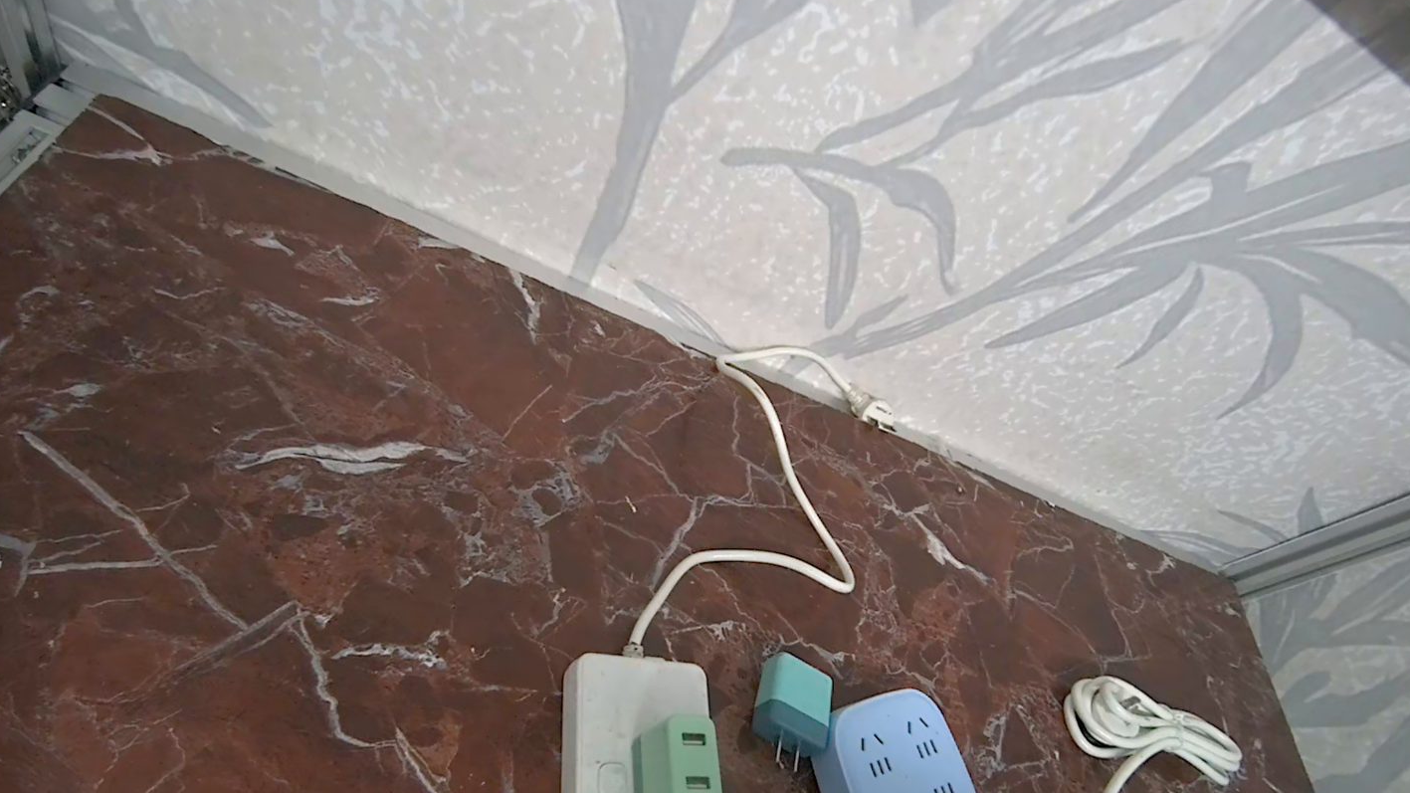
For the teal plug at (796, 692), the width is 5 cm.
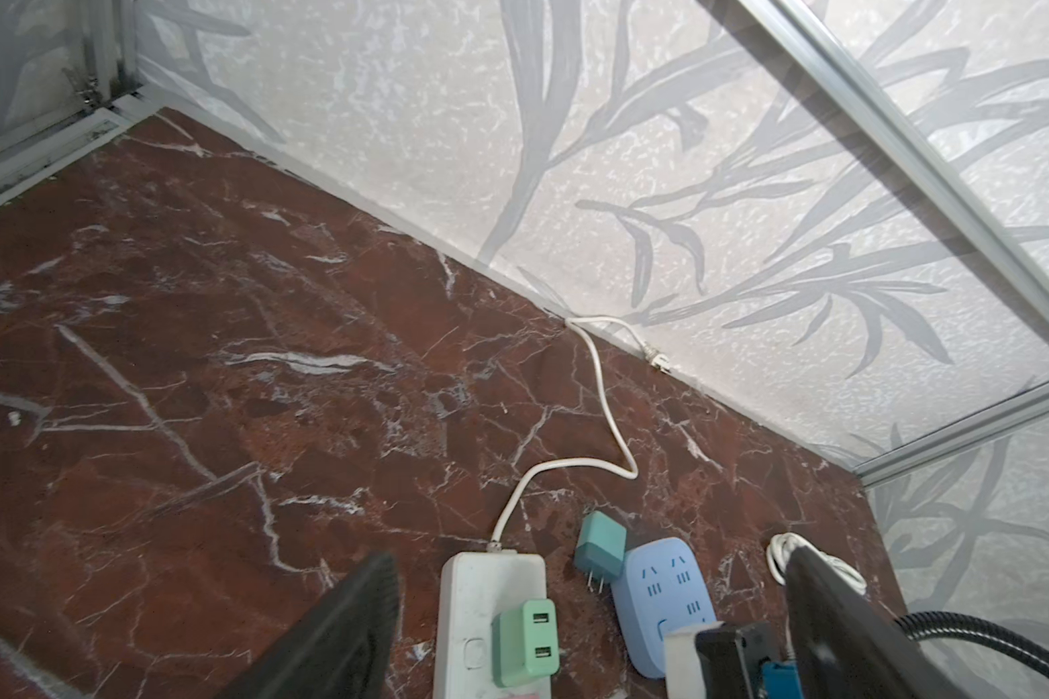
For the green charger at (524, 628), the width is 5 cm.
